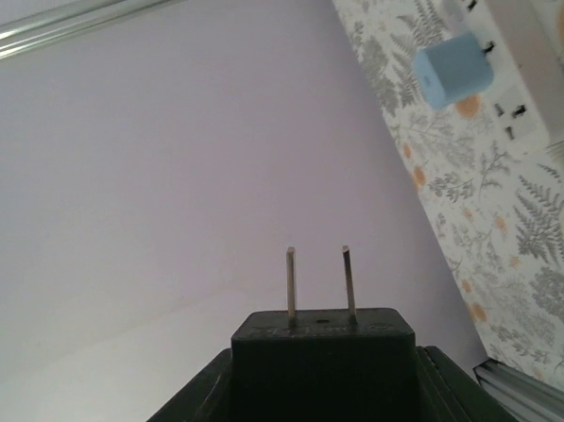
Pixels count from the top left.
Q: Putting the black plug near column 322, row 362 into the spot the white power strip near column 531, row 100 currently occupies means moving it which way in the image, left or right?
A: Right.
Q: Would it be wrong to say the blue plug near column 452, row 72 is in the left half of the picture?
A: Yes.
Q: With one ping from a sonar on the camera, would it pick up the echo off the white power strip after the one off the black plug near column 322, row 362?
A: Yes.
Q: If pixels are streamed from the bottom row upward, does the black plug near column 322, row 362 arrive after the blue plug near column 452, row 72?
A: No.
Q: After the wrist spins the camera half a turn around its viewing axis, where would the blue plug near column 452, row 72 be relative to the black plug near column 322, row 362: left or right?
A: Left.
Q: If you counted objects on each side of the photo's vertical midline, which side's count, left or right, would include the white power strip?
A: Right.
